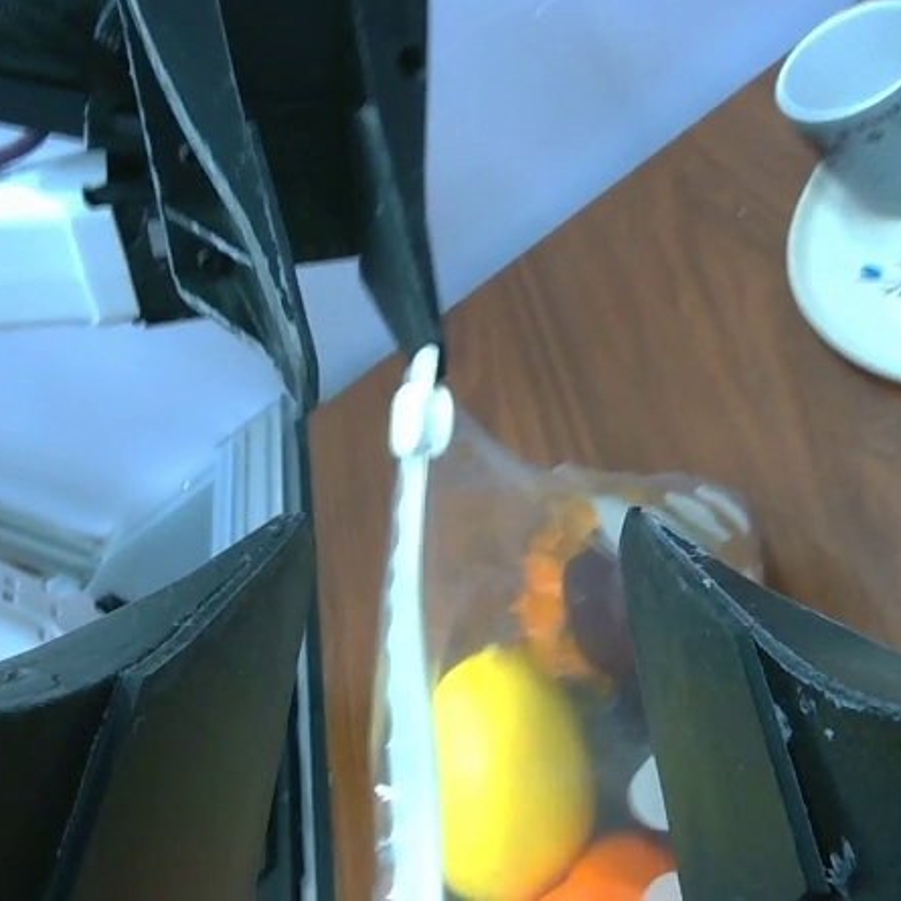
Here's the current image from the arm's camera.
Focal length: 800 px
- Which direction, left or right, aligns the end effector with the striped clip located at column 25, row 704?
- I can't answer that: there isn't a striped clip in the photo.
- Find the lemon. Give the pixel, then the depth in millimetres.
- column 507, row 770, 253 millimetres
